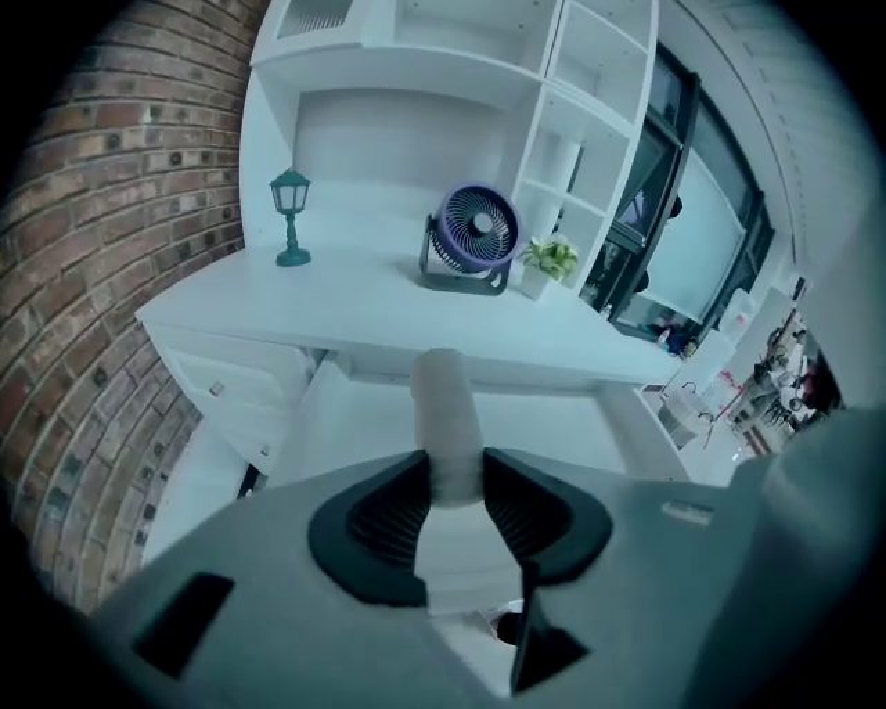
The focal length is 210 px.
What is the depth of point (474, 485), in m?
0.09
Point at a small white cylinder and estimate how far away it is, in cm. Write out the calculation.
Position in the image: (446, 417)
Opposite edges: (415, 433), (478, 420)
Size in pixels = sqrt((478 - 415)^2 + (433 - 420)^2) = 64 px
Physical size: about 3.3 cm
Depth = focal length * physical size / size in pixels = 210 * 3.3 / 64 = 10.8 cm
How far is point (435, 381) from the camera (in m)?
0.11
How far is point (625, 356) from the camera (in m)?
0.33
